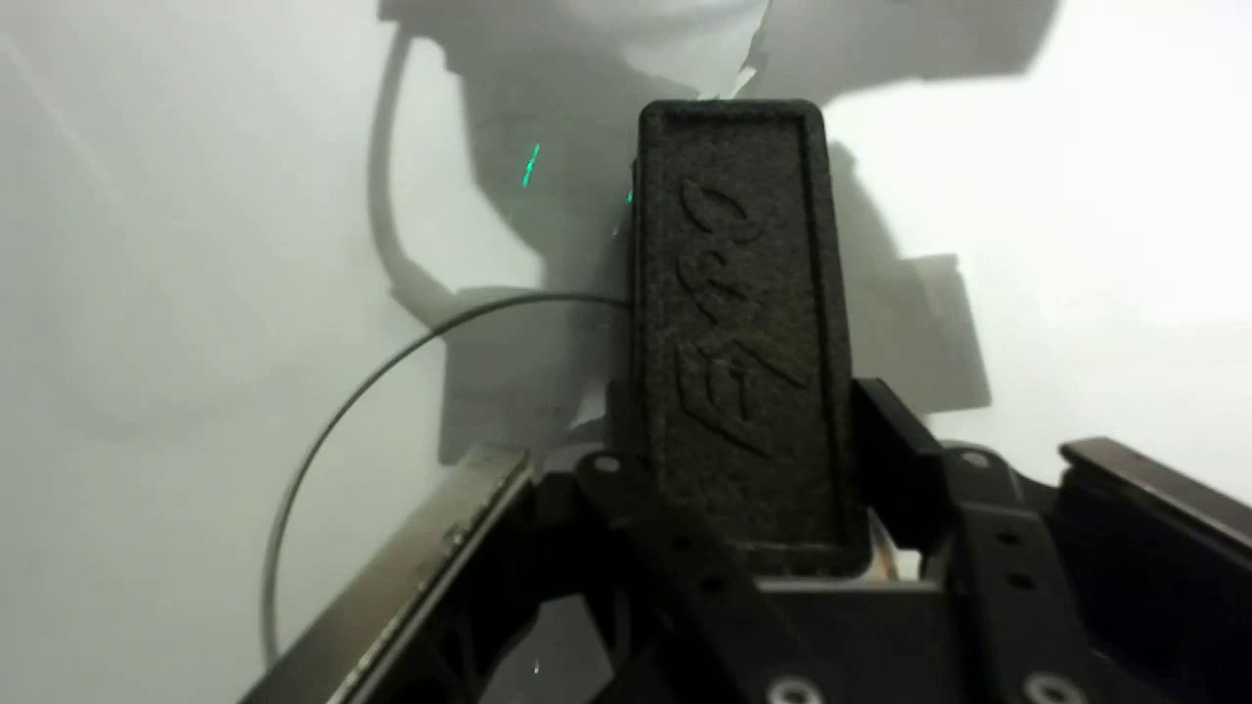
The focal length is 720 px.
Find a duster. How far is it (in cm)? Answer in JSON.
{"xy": [738, 323], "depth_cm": 16.0}
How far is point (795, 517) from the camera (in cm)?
14.6
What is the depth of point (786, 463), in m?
0.150
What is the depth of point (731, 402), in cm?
15.4
